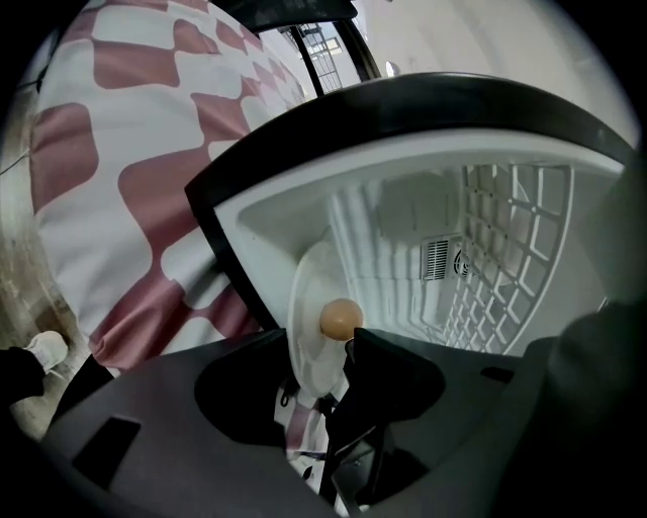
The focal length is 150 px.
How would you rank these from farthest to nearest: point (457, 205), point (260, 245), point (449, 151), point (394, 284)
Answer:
point (394, 284) > point (457, 205) > point (260, 245) > point (449, 151)

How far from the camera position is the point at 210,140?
0.10 metres

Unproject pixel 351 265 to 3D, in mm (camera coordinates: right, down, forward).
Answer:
(56, 17, 296)

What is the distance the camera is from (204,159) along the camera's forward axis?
101 mm

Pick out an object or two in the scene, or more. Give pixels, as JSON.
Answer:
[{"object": "brown egg", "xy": [340, 318]}, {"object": "white plate", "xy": [306, 304]}]

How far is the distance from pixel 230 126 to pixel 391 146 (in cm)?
18.9

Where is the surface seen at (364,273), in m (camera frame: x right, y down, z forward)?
(0.084, 0.033, 0.299)

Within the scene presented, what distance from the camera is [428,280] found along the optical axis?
10.76 inches

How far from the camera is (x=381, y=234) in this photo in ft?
0.83

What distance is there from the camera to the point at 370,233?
25.5 centimetres

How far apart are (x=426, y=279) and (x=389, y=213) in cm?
16.0

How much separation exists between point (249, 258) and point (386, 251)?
24.0 centimetres

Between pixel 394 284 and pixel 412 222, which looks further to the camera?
pixel 394 284

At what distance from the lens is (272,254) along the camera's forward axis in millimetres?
102

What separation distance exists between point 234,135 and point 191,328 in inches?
7.63

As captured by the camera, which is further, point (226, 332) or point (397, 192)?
point (397, 192)

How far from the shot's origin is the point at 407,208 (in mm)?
221

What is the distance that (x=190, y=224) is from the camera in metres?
0.09
